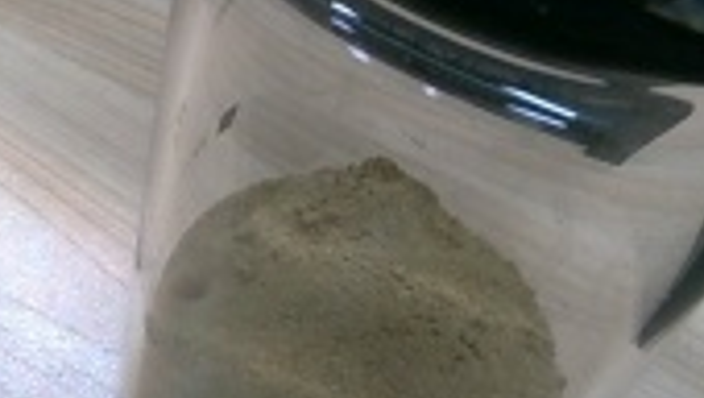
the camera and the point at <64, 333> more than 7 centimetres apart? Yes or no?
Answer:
Yes
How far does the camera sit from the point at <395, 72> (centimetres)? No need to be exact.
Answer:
About 6 centimetres
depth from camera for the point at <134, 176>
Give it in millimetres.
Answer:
About 168 millimetres
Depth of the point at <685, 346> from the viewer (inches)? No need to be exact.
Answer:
About 7 inches
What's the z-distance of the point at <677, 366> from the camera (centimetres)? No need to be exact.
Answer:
About 17 centimetres
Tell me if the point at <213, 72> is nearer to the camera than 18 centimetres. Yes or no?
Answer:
Yes
